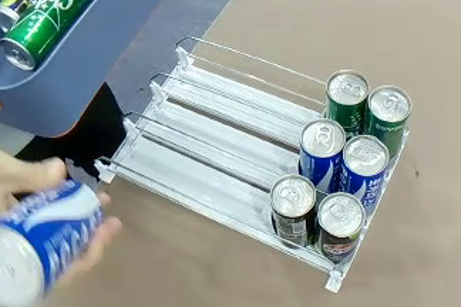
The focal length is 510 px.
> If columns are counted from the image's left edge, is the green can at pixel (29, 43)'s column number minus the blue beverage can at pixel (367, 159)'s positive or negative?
Negative
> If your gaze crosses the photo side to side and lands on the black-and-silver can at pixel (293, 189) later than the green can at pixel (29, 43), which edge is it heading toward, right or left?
Right
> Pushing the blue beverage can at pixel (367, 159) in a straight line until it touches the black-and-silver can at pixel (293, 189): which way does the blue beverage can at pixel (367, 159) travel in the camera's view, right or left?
Left
